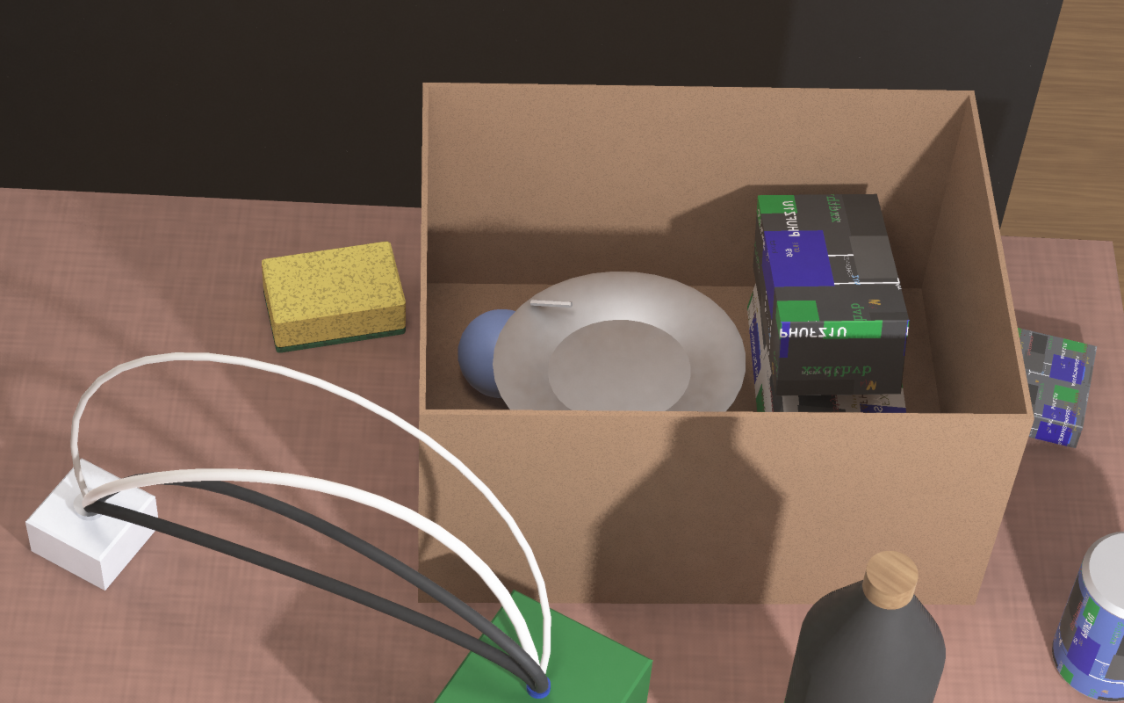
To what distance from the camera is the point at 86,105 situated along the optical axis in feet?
7.981

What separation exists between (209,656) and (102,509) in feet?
0.423

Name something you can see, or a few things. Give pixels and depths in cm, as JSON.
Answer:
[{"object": "box", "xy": [829, 295], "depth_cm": 175.8}]

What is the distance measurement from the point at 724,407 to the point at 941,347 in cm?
22.2

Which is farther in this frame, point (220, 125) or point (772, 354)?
point (220, 125)

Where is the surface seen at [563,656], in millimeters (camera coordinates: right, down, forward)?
(1, 199, 1627)

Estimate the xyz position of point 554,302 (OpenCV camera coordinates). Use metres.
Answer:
(-0.005, -0.036, 1.836)

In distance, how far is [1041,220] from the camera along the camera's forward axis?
10.120 feet

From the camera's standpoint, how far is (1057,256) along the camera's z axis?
201.3 cm

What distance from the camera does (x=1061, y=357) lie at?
191.2 centimetres

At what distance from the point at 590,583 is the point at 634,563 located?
0.125 ft

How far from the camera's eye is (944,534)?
1.727 m

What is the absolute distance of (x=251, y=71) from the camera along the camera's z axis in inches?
94.19

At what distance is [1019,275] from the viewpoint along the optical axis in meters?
1.998

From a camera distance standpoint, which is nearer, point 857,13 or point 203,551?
point 203,551

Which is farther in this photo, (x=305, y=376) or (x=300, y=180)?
(x=300, y=180)

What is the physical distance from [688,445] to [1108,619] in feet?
1.017

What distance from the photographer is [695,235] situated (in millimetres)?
1924
